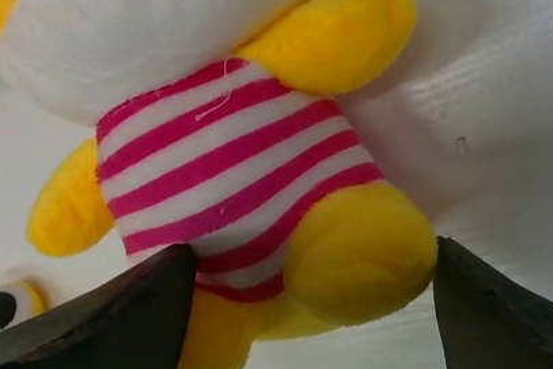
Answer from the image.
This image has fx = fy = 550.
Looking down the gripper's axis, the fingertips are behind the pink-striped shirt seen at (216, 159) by 0.01 meters.
